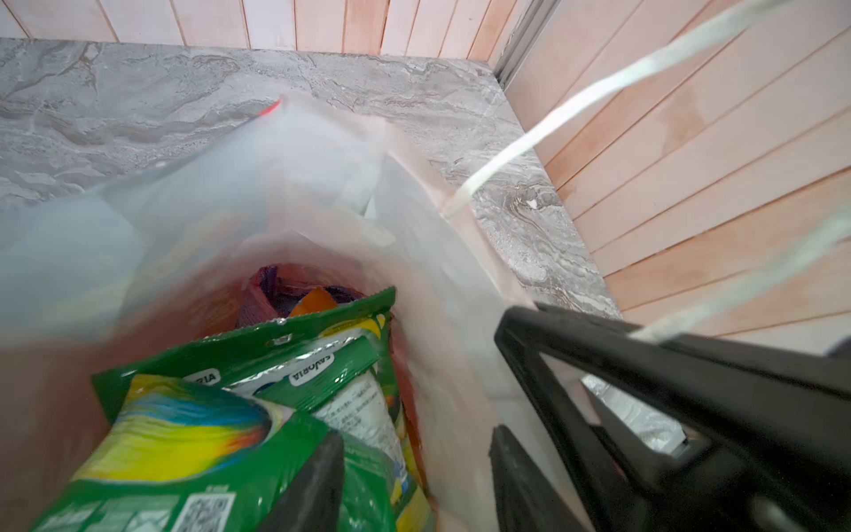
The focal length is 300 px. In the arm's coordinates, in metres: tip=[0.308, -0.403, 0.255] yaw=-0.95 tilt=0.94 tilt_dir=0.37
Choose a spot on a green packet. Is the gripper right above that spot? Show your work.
Green packet: pixel (199, 457)
Where the gripper would land: (336, 430)
Gap right in the image ≈ -0.066 m
Gap up in the image ≈ -0.003 m
Image right, in the arm's axes = (cos(yaw), sin(yaw)) = (cos(-0.95), sin(-0.95)) = (0.582, -0.813)
Image up, in the arm's axes = (-sin(yaw), cos(yaw)) = (0.813, 0.582)
Move = gap right * image right + gap up * image up = -0.066 * (0.582, -0.813) + (-0.003) * (0.813, 0.582) = (-0.041, 0.052) m
Target = tip + move = (0.308, -0.403) + (-0.041, 0.052) = (0.267, -0.351) m
Length of the move = sqrt((-0.041)^2 + 0.052^2) = 0.066 m
Lined up (within 0.02 m)? 0.066 >= 0.02, so no
